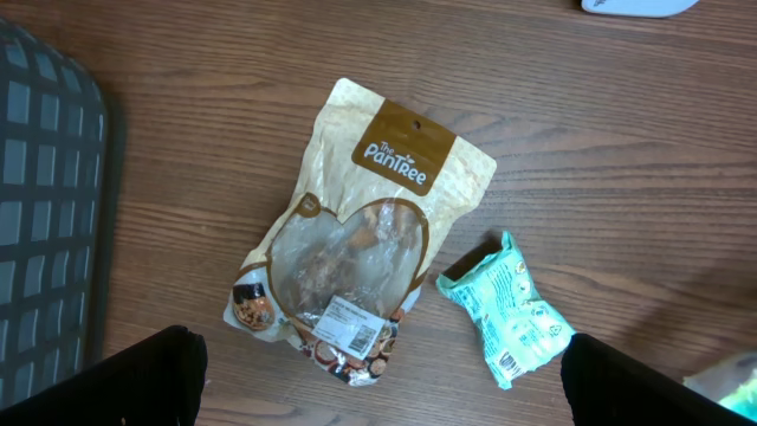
Operator: If the hand keeps moving straight where it points, how far until the fingertips are level with the tan Pantree snack bag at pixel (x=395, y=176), in centimetres?
Robot: 21.6cm
Operator: If the hand keeps moving straight where it points, how far until the fingertips are level with the grey basket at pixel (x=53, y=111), in centimetres?
Robot: 18.1cm
Operator: If the hand keeps moving straight where it points, how far until the fingertips are level with the teal packet at pixel (x=526, y=331), in centimetres?
Robot: 16.6cm
Operator: What side-to-side motion aligns the claw with the grey basket, in centimetres?
Robot: left by 21.3cm
